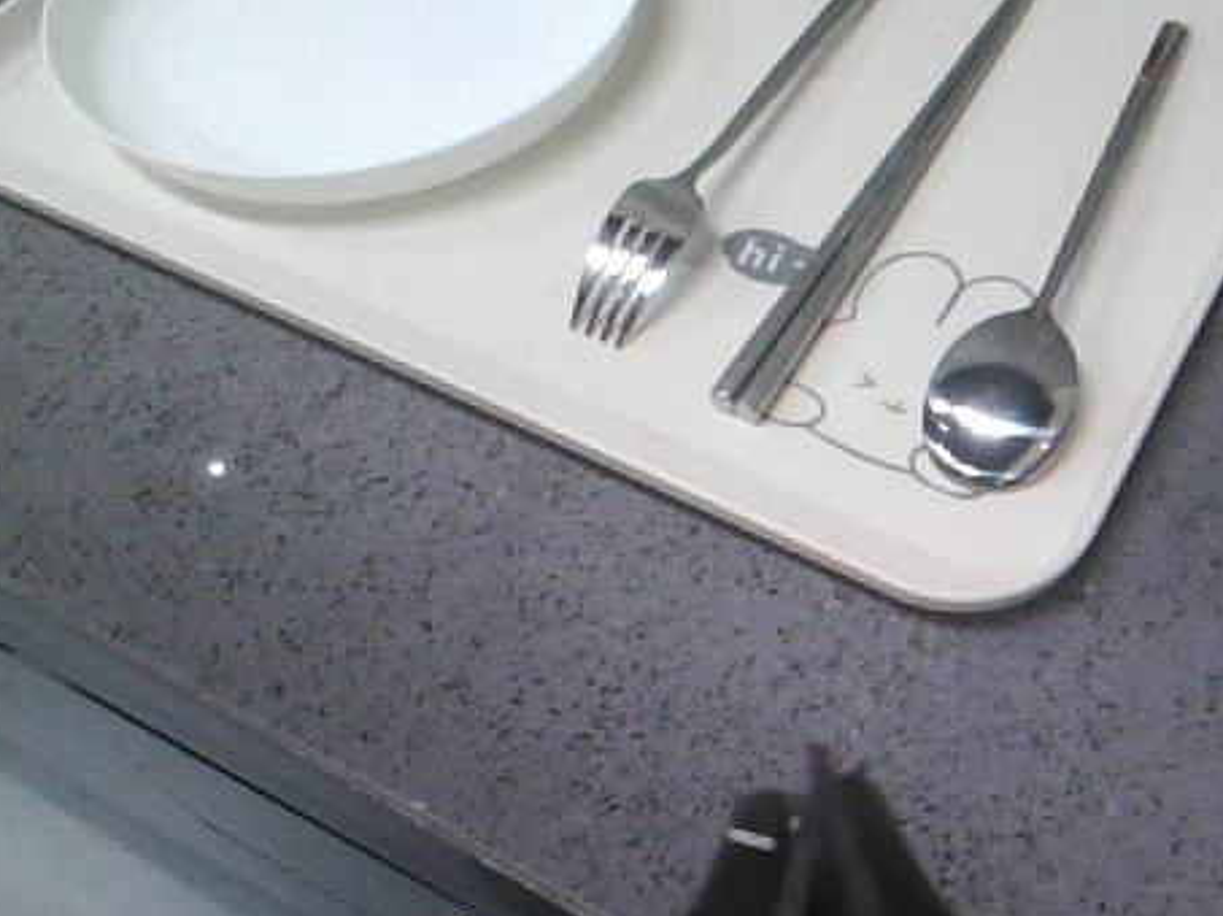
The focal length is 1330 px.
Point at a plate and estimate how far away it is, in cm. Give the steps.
Position in the image: (274, 55)
Opposite edges: (47, 56), (614, 56)
Span in pixels = 614 - 47 = 567 px
Actual span ~ 17.1 cm
Depth = focal length * actual span / span in pixels = 1330 * 17.1 / 567 = 40.1 cm
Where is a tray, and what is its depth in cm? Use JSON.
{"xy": [441, 285], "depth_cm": 36.5}
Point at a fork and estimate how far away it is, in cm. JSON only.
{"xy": [651, 220], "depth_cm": 35.6}
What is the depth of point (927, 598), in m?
0.295
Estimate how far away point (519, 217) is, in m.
0.377
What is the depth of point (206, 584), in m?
0.318
